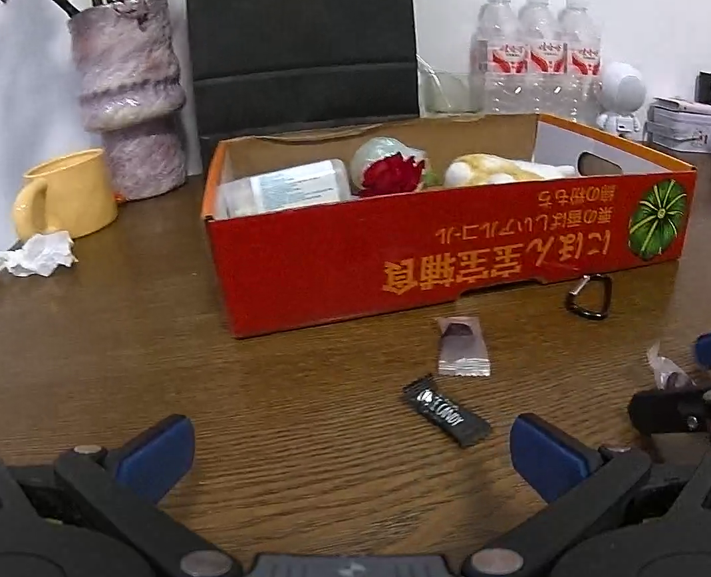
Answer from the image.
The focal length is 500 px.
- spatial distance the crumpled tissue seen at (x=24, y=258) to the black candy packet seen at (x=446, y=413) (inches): 15.5
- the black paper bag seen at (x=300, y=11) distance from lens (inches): 19.2
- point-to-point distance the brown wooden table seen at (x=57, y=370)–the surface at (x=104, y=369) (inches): 1.4
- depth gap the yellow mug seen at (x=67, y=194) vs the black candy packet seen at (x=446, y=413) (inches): 9.1
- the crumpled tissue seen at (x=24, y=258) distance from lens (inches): 15.0
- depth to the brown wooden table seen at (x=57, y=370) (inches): 10.1
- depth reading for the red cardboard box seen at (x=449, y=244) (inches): 10.6
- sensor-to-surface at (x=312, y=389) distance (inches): 9.1
